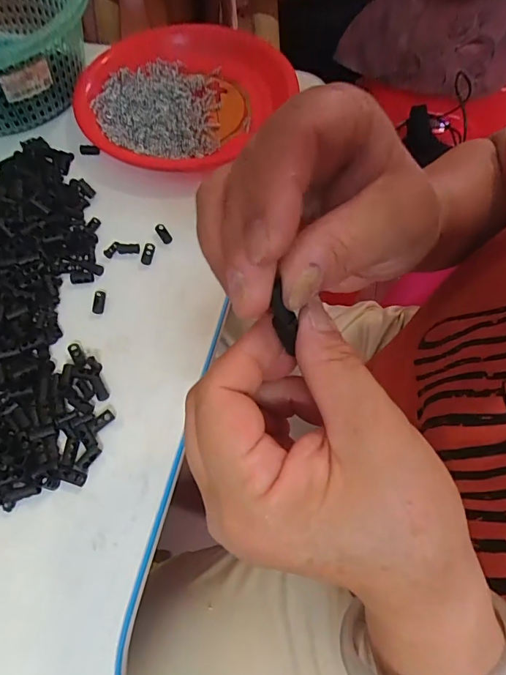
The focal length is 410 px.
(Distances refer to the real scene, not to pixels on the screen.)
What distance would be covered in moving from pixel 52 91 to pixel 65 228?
0.569ft

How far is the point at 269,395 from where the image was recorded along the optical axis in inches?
6.57

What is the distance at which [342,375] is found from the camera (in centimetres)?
13.7

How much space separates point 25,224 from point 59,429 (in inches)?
7.70

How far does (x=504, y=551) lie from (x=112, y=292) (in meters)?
0.319

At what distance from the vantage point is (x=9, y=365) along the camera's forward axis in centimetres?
31.1

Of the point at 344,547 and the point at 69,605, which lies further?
the point at 69,605

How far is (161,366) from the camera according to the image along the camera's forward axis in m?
0.327

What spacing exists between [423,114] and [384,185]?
68.5 cm

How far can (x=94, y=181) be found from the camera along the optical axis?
417mm

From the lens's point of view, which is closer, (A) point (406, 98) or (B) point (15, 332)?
(B) point (15, 332)

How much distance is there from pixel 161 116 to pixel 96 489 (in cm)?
36.9

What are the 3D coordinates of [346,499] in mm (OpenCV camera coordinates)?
(27, 48, 121)

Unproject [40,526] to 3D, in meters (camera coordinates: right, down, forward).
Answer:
(-0.139, 0.124, 0.265)

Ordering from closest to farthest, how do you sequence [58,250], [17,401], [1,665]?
[1,665], [17,401], [58,250]

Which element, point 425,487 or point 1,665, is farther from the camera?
point 1,665

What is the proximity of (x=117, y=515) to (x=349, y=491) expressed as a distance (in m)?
0.203

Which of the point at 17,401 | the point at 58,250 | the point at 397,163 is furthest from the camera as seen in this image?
the point at 58,250

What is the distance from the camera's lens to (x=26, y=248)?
35.9cm

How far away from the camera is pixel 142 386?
31.6 cm

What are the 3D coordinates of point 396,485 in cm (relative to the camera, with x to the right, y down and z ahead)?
(4.3, 4.4, 12.4)

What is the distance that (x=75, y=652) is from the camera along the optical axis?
237 millimetres

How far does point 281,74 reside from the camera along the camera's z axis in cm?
47.0
